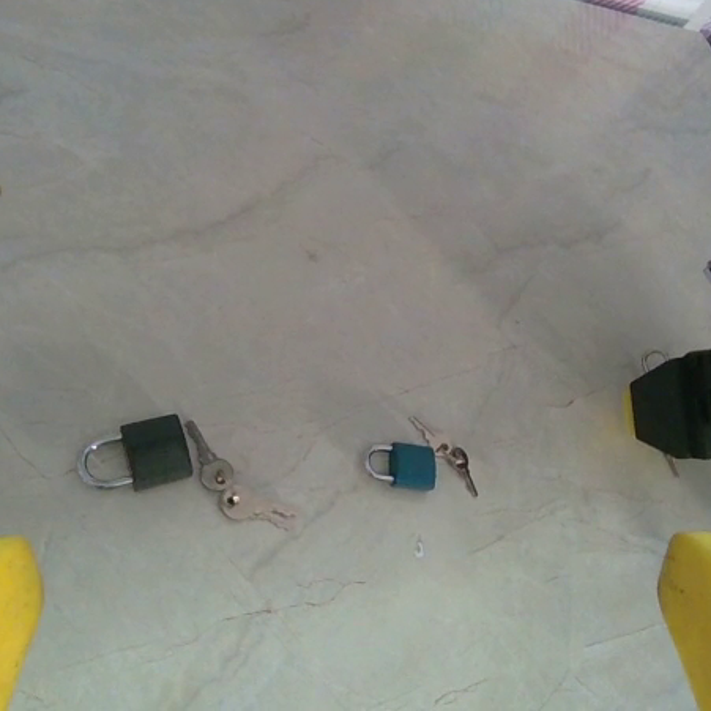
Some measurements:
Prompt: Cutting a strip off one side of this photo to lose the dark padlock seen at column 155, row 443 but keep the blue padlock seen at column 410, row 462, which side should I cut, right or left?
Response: Left.

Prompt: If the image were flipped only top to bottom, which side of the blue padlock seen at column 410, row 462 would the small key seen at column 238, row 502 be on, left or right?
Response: Left.

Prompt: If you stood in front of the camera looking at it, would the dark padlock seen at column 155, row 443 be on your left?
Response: No.

